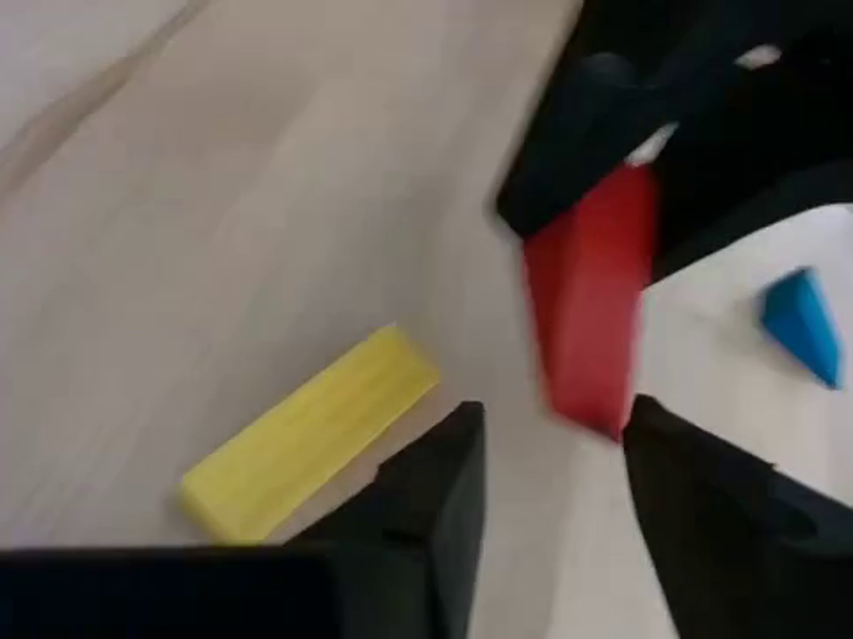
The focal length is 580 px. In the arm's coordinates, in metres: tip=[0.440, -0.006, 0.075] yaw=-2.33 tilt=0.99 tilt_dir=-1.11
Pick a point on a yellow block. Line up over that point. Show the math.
Yellow block: pixel (260, 476)
Where the gripper would land: (557, 419)
Gap right in the image ≈ -0.045 m
Gap up in the image ≈ 0.000 m
Image right, in the arm's axes = (cos(yaw), sin(yaw)) = (cos(-2.33), sin(-2.33)) = (-0.688, -0.725)
Image up, in the arm's axes = (-sin(yaw), cos(yaw)) = (0.725, -0.688)
Move = gap right · image right + gap up · image up = -0.045 · (-0.688, -0.725) + 0.000 · (0.725, -0.688) = (0.031, 0.033) m
New position = tip + move = (0.440, -0.006) + (0.031, 0.033) = (0.471, 0.027) m
Length of the move = √(0.031² + 0.033²) = 0.045 m
Already lined up (within 0.02 m)? 0.045 ≥ 0.02, so no
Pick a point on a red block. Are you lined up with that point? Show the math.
Red block: pixel (589, 256)
Where the gripper would land: (557, 419)
Gap right in the image ≈ -0.001 m
Gap up in the image ≈ 0.028 m
Image right, in the arm's axes = (cos(yaw), sin(yaw)) = (cos(-2.33), sin(-2.33)) = (-0.688, -0.725)
Image up, in the arm's axes = (-sin(yaw), cos(yaw)) = (0.725, -0.688)
Move = gap right · image right + gap up · image up = -0.001 · (-0.688, -0.725) + 0.028 · (0.725, -0.688) = (0.021, -0.019) m
New position = tip + move = (0.440, -0.006) + (0.021, -0.019) = (0.461, -0.025) m
Length of the move = √(0.021² + (-0.019)²) = 0.028 m
Lined up (within 0.02 m)? 0.028 ≥ 0.02, so no
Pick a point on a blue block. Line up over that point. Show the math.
Blue block: pixel (798, 320)
Where the gripper would land: (557, 419)
Gap right in the image ≈ 0.182 m
Gap up in the image ≈ 0.106 m
Image right, in the arm's axes = (cos(yaw), sin(yaw)) = (cos(-2.33), sin(-2.33)) = (-0.688, -0.725)
Image up, in the arm's axes = (-sin(yaw), cos(yaw)) = (0.725, -0.688)
Move = gap right · image right + gap up · image up = 0.182 · (-0.688, -0.725) + 0.106 · (0.725, -0.688) = (-0.048, -0.205) m
New position = tip + move = (0.440, -0.006) + (-0.048, -0.205) = (0.392, -0.211) m
Length of the move = √((-0.048)² + (-0.205)²) = 0.211 m
Already lined up (within 0.02 m)? 0.211 ≥ 0.02, so no
